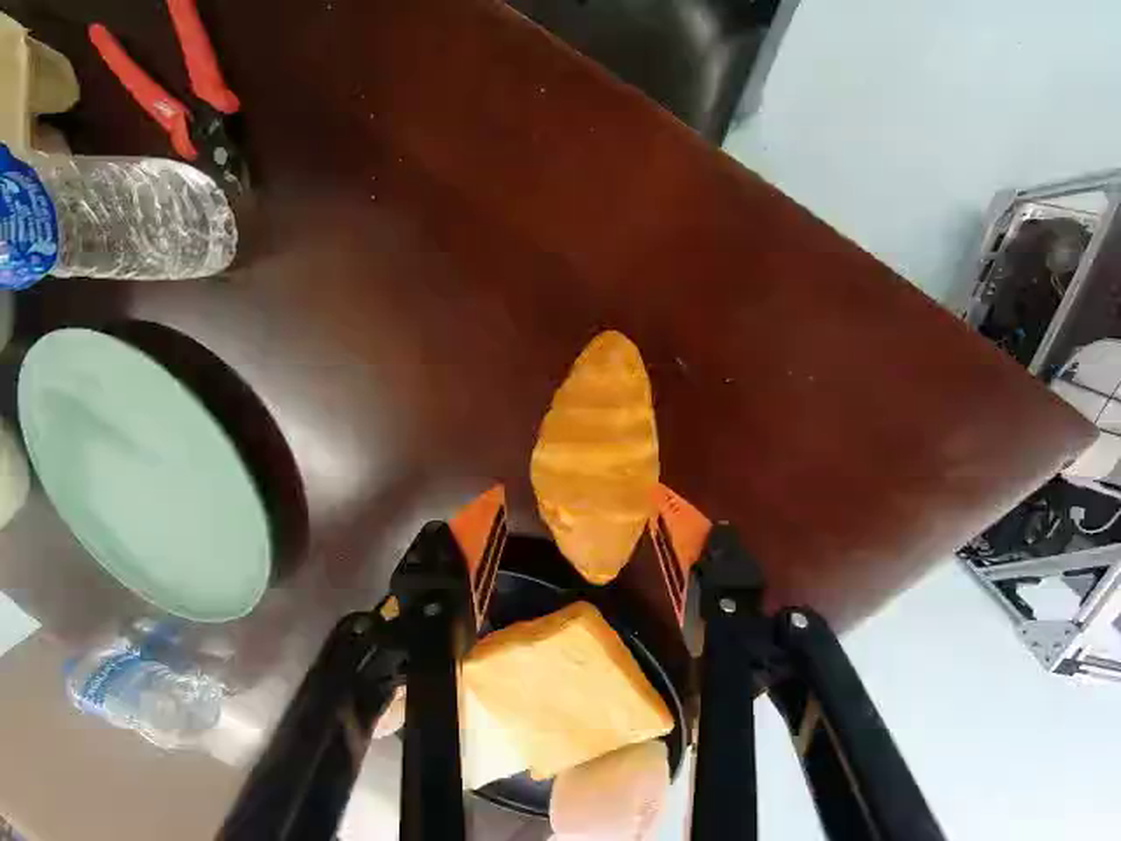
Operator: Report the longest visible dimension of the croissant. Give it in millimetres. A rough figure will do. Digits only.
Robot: 131
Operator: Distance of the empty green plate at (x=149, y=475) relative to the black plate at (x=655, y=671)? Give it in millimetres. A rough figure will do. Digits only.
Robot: 422
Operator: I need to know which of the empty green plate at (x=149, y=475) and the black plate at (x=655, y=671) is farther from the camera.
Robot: empty green plate
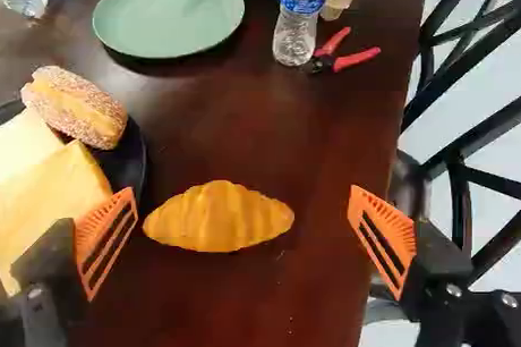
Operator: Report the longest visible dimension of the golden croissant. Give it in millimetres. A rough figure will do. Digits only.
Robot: 140
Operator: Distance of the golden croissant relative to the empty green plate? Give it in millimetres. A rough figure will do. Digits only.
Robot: 383
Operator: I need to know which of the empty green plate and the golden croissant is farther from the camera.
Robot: empty green plate
